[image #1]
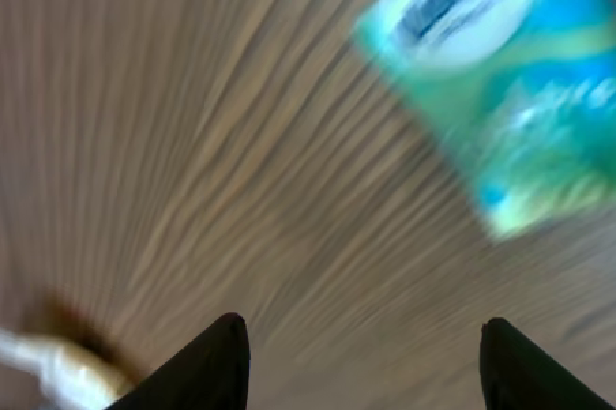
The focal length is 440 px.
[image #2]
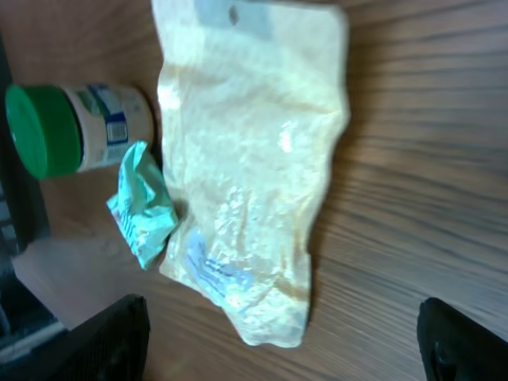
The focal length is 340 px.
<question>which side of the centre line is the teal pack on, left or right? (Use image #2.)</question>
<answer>left</answer>
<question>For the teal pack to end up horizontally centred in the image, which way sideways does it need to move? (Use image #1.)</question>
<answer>left</answer>
